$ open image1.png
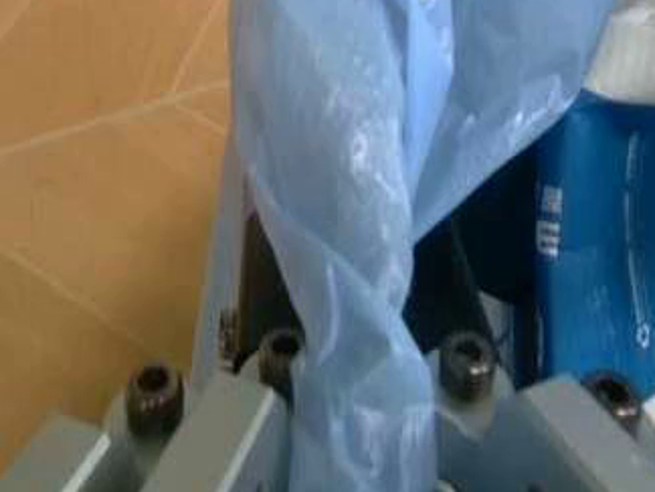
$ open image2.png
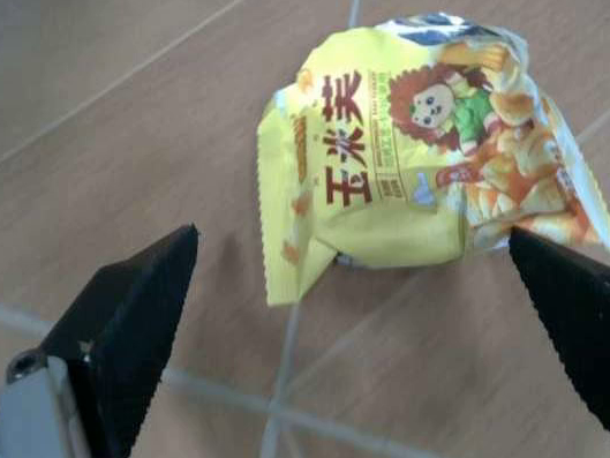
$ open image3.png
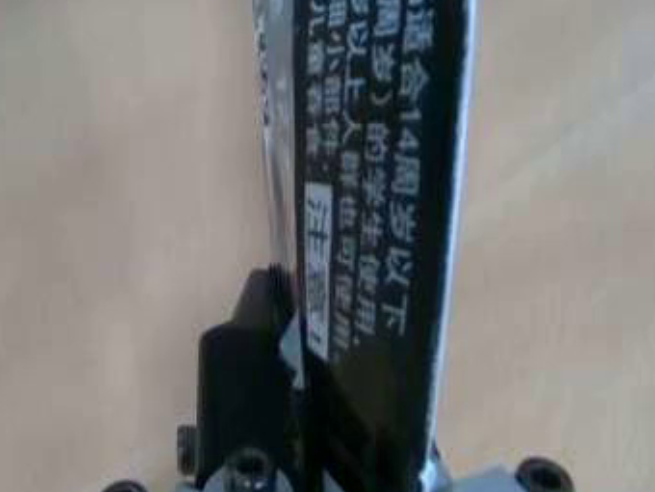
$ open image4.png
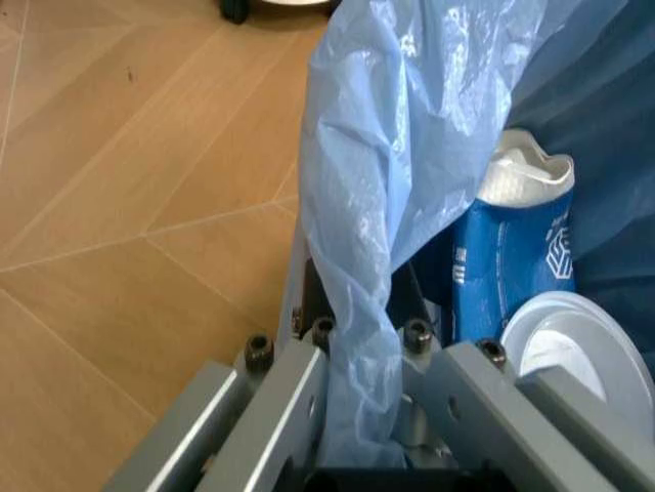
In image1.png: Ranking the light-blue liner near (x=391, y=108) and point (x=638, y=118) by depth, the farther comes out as point (x=638, y=118).
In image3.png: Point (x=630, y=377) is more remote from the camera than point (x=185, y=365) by 5.6 centimetres.
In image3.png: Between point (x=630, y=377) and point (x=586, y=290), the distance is 3.3 centimetres.
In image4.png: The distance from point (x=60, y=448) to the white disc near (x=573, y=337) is 50.9 centimetres.
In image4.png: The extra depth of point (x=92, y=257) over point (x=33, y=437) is 9.4 centimetres.
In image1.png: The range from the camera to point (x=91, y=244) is 46.9 centimetres.
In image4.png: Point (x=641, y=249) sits 17.1 centimetres from the camera.
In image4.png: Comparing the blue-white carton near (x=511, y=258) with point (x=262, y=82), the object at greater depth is point (x=262, y=82).
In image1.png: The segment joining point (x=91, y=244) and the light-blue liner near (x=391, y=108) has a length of 42.0 centimetres.
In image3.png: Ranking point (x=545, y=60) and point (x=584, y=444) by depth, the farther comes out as point (x=545, y=60).
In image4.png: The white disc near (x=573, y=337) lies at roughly 18.4 centimetres from the camera.
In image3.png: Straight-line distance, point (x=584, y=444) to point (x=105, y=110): 23.2 centimetres.
